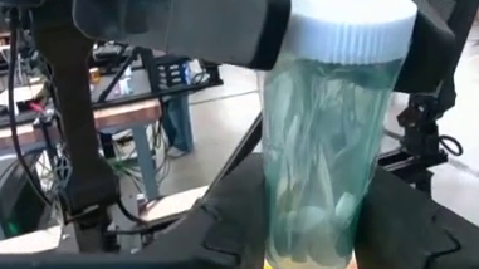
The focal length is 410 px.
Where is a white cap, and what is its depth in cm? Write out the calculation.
Pixel: (351, 25)
Opposite edges: (290, 16), (413, 27)
Size in pixels = √((413 - 290)² + (27 - 16)²) = 123 px
Physical size ≈ 2.1 cm
Distance from the camera = focal length × physical size / size in pixels = 410 × 2.1 / 123 = 7.0 cm
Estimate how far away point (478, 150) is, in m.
2.673
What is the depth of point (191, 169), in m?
2.833
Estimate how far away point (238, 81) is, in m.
4.953
